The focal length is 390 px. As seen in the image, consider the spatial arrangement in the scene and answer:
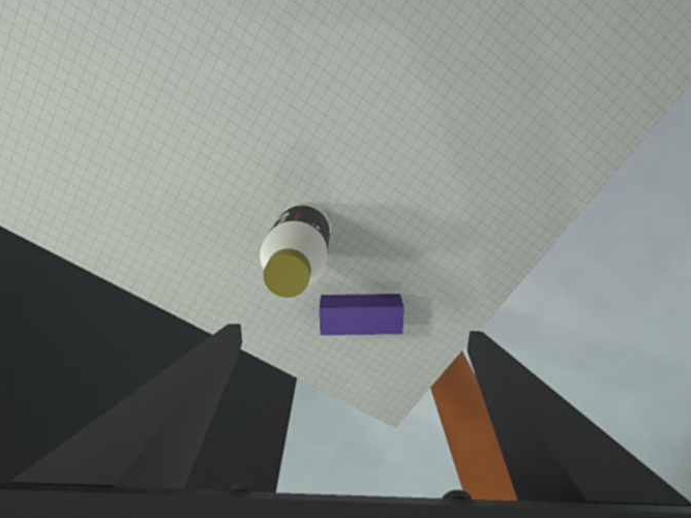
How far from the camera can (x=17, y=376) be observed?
635 millimetres

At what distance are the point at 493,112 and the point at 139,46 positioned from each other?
0.968 ft

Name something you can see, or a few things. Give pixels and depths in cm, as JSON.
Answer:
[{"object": "bottle", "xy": [296, 249], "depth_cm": 26.5}, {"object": "block", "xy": [361, 314], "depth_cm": 36.7}]

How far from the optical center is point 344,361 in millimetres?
418

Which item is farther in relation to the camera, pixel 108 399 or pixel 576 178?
pixel 108 399

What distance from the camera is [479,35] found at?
1.036 ft

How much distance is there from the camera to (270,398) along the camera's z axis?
91.4cm

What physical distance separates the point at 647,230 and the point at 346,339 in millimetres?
1105

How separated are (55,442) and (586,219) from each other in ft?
4.157

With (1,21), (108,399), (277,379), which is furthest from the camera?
(277,379)

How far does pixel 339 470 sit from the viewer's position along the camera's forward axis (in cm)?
139.1

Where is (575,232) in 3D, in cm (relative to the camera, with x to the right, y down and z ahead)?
(65.0, -7.5, 109.5)

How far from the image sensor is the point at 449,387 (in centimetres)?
68.3

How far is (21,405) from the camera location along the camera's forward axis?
0.601m

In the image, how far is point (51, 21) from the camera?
0.313m

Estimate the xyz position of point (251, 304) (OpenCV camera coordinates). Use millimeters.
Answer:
(-94, 46, 396)

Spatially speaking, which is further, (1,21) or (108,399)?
(108,399)

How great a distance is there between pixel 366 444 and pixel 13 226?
124.9 cm
